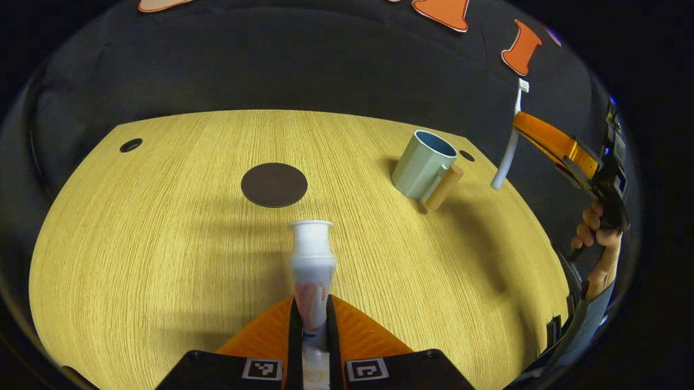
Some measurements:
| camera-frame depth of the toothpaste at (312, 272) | 0.119 meters. |
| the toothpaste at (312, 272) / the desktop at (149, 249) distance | 0.224 meters. |
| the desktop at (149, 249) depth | 0.175 meters. |
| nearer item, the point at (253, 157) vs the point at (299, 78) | The point at (253, 157). |
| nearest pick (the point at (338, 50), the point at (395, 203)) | The point at (395, 203). |
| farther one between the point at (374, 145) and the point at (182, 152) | The point at (374, 145). |
